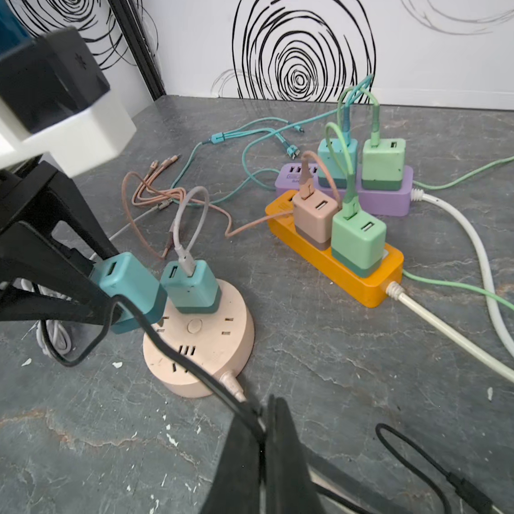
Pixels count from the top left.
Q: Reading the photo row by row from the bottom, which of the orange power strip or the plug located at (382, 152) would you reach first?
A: The orange power strip.
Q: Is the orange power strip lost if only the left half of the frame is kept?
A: Yes.
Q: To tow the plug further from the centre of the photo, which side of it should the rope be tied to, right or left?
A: Right.
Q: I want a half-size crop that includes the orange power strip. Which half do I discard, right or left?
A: Left.
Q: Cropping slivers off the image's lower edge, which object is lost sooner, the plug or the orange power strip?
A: The orange power strip.
